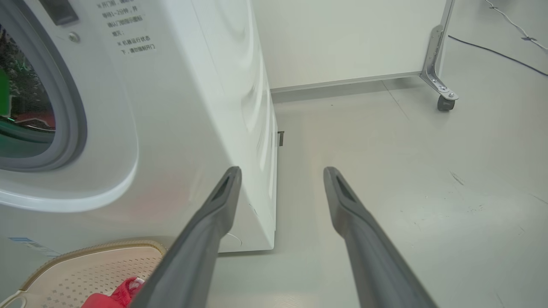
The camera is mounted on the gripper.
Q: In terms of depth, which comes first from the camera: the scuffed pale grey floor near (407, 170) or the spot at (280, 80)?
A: scuffed pale grey floor near (407, 170)
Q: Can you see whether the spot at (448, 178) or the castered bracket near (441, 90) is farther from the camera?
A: castered bracket near (441, 90)
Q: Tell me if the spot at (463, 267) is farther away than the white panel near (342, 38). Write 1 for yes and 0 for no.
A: 0
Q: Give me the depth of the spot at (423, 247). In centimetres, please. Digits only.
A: 40.9
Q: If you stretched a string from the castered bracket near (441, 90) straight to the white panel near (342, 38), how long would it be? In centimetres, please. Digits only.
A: 37.3
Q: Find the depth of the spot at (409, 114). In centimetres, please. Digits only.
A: 71.3
